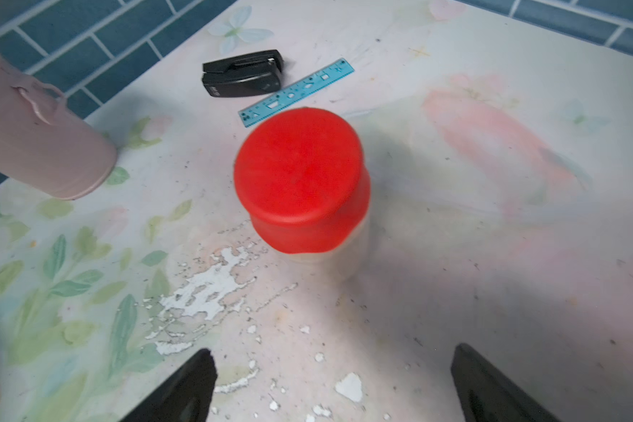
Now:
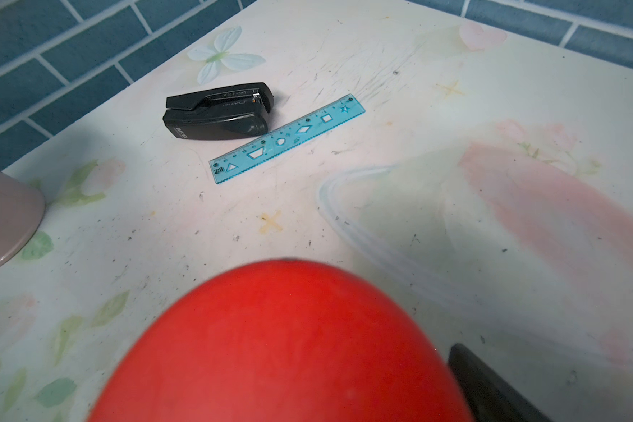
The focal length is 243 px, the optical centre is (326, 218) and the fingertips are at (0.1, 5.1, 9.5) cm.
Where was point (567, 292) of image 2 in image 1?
[484, 180]
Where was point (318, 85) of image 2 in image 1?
[317, 52]
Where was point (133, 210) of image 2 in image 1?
[185, 148]
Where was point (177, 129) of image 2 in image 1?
[212, 88]
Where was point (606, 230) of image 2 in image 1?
[515, 143]
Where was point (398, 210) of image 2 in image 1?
[377, 138]
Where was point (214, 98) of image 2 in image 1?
[238, 63]
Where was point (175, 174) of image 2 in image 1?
[213, 122]
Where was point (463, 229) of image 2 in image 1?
[421, 147]
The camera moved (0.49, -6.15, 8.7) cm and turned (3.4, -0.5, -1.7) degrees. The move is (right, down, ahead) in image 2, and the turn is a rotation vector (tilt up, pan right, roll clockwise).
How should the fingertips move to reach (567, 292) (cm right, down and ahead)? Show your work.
Same point in image 1: (484, 180)
Lens distortion: small, but non-square pixels can throw off triangulation
Depth ~ 15.9 cm
Right of the camera ~ 15.8 cm
Down from the camera ~ 4.5 cm
Offset = (right, down, depth) - fingertips = (15.8, 4.5, 15.9) - (0.1, 5.1, 9.5) = (15.7, -0.6, 6.4) cm
If I closed now, would that point be between the fingertips? no
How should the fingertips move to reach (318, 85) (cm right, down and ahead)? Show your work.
Same point in image 1: (317, 52)
Lens distortion: small, but non-square pixels can throw off triangulation
Depth ~ 27.3 cm
Right of the camera ~ -0.9 cm
Down from the camera ~ -13.9 cm
Offset = (right, down, depth) - fingertips = (-0.9, -13.9, 27.3) - (0.1, 5.1, 9.5) = (-1.0, -19.0, 17.8) cm
If I closed now, would that point be between the fingertips? no
